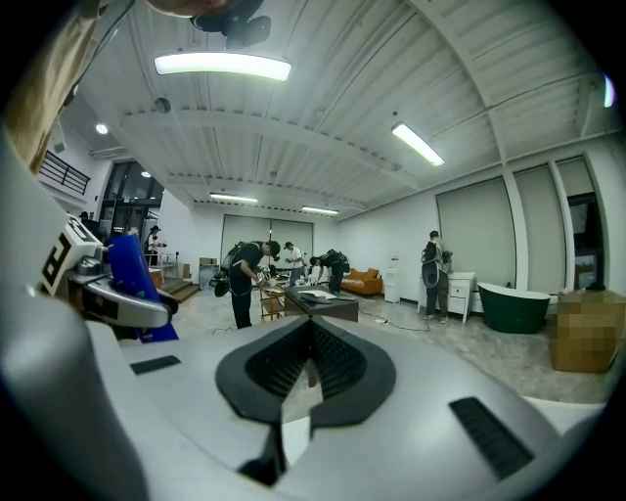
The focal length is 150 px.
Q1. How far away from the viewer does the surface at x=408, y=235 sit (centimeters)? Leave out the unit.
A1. 334

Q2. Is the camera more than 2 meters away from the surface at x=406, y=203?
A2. yes

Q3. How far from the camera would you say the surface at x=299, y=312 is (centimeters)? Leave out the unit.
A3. 124

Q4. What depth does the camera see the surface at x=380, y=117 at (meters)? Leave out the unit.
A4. 1.45

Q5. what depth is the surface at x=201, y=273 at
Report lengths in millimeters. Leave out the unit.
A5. 3774

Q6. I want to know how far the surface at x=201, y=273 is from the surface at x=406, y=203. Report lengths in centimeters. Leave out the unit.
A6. 613

